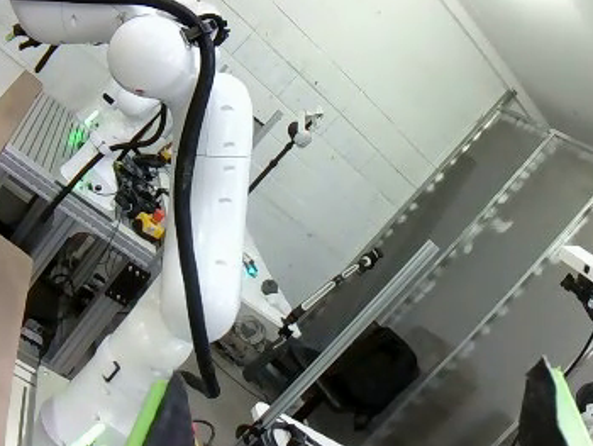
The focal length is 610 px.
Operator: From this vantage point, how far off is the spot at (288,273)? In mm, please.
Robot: 4178 millimetres.
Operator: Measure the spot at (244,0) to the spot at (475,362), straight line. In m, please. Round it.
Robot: 2.38 metres.
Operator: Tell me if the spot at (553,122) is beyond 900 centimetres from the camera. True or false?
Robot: False.
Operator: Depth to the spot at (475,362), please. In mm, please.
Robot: 3156 millimetres.
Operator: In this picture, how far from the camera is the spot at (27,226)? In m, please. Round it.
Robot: 2.09 metres.
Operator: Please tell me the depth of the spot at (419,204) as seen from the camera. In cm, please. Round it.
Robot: 424 centimetres.
